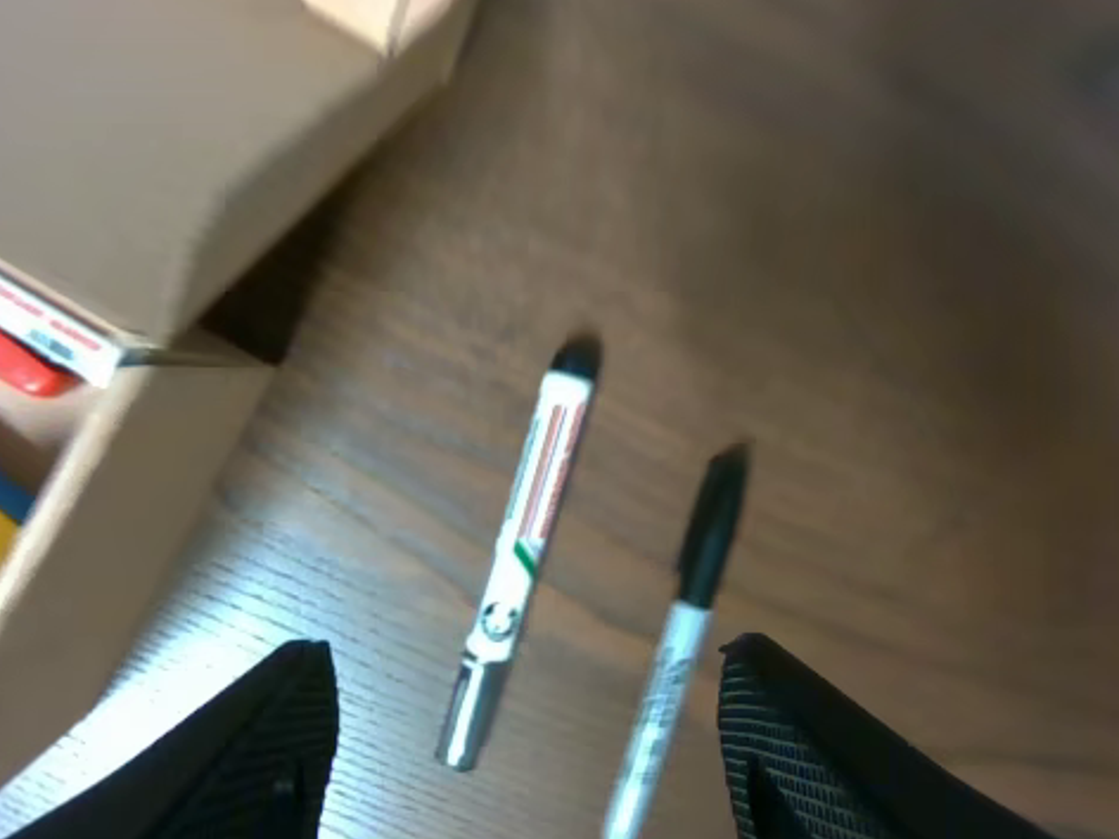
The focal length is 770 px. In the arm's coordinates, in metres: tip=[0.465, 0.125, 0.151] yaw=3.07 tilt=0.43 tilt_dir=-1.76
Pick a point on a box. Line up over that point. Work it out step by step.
Box: pixel (105, 129)
Where the gripper would land: (498, 517)
Offset right in the image ≈ -0.093 m
Offset up in the image ≈ 0.101 m
Image right, in the arm's axes = (cos(yaw), sin(yaw)) = (cos(3.07), sin(3.07)) = (-0.997, 0.072)
Image up, in the arm's axes = (-sin(yaw), cos(yaw)) = (-0.072, -0.997)
Move = offset right · image right + offset up · image up = -0.093 · (-0.997, 0.072) + 0.101 · (-0.072, -0.997) = (0.085, -0.107) m
Target = tip + move = (0.465, 0.125) + (0.085, -0.107) = (0.550, 0.018) m
Distance to move = √(0.085² + (-0.107)²) = 0.137 m
Already lined up (within 0.02 m)? 0.137 ≥ 0.02, so no
